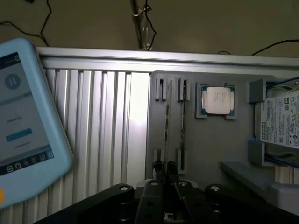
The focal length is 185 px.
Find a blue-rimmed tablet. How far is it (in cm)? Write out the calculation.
Location: (24, 126)
Endpoints: (36, 52), (36, 195)
Size in pixels = 195 - 52 = 143 px
Real size ≈ 20.9 cm
Depth = focal length × real size / size in pixels = 185 × 20.9 / 143 = 27.0 cm
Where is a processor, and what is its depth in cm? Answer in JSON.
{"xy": [217, 100], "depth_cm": 28.1}
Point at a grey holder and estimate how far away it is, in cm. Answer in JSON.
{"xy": [220, 140], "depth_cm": 29.3}
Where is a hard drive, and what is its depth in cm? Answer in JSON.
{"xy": [283, 121], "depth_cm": 22.4}
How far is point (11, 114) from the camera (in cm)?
26.6
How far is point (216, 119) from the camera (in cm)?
29.4
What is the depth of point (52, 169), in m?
0.263
